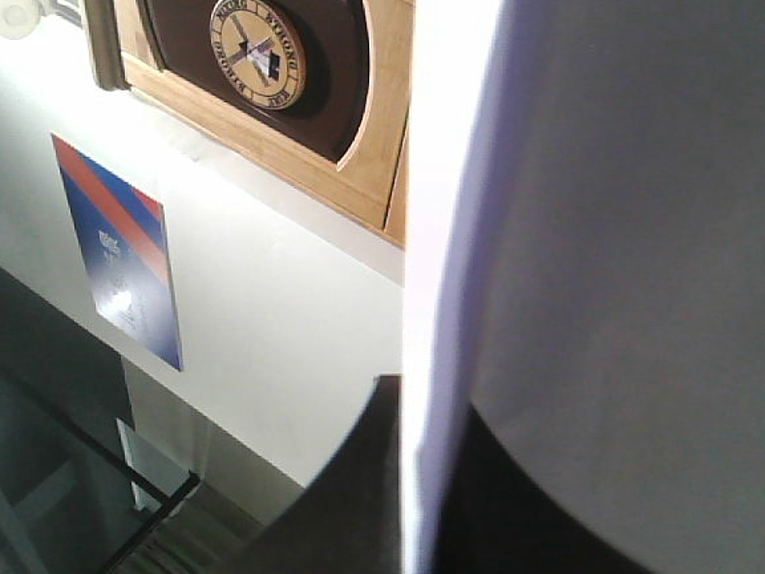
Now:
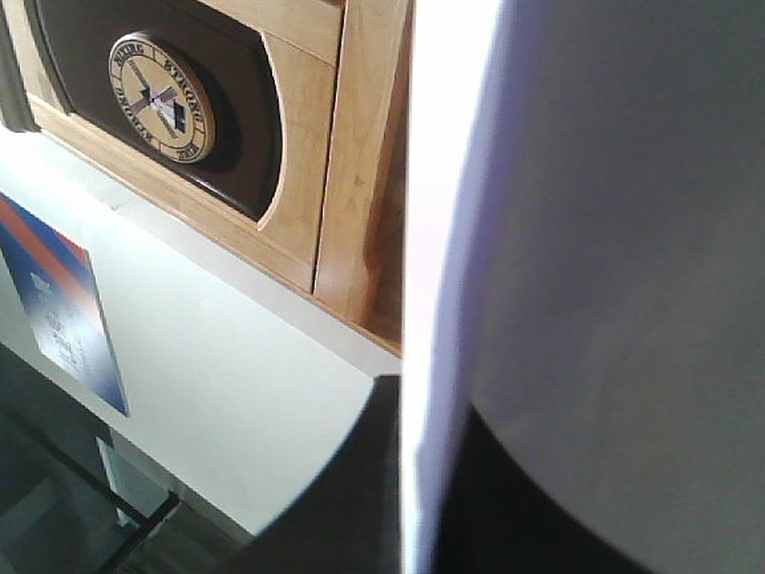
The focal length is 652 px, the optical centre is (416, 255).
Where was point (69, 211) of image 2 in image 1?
[148, 166]
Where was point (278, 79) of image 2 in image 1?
[371, 25]
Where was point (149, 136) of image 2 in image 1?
[242, 86]
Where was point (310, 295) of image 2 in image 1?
[381, 231]
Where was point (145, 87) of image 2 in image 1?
[244, 39]
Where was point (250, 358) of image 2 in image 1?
[315, 297]
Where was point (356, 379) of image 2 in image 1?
hidden
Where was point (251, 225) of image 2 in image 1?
[331, 166]
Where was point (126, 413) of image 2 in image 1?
[180, 368]
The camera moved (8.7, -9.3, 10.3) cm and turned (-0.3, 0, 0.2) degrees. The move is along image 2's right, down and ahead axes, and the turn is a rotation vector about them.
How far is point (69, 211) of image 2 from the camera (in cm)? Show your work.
Match in image 1: (148, 166)
Lens distortion: small
Without the rotation = (148, 166) rotated by (0.3, 0, -0.2) degrees = (147, 163)
Disparity in x = 147 - 69 = 78 px
Pixels from centre = 147 - 416 = -269 px
Depth = (focal length · move right - pixels from centre · move ahead) / disparity = (652 · 8.7 - (-269) · 10.3) / 78 = (5672.4 - (-2770.7)) / 78 = 8443.1 / 78 = 108.2 cm
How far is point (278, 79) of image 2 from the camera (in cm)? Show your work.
Match in image 1: (371, 25)
Lens distortion: small
Without the rotation = (371, 25) rotated by (0.3, 0, -0.2) degrees = (370, 21)
Disparity in x = 370 - 278 = 92 px
Pixels from centre = 370 - 416 = -46 px
Depth = (focal length · move right - pixels from centre · move ahead) / disparity = (652 · 8.7 - (-46) · 10.3) / 92 = (5672.4 - (-473.8)) / 92 = 6146.2 / 92 = 66.8 cm
